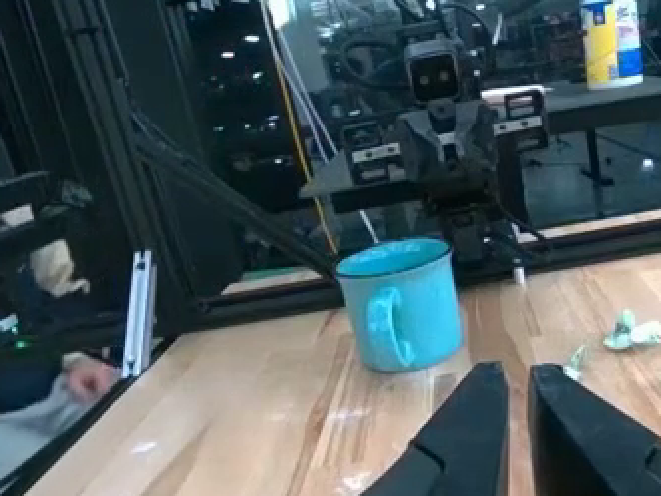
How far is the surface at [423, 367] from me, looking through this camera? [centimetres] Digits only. 56.4
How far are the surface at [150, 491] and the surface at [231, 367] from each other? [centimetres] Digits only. 19.9
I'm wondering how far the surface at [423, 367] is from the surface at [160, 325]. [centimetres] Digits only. 37.5
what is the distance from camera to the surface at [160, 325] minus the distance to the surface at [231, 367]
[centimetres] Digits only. 13.6
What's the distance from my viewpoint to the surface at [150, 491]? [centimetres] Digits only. 49.0
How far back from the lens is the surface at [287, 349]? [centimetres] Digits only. 68.9
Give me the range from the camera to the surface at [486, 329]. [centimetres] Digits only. 61.0
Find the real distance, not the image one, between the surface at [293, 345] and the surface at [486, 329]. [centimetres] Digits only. 20.9
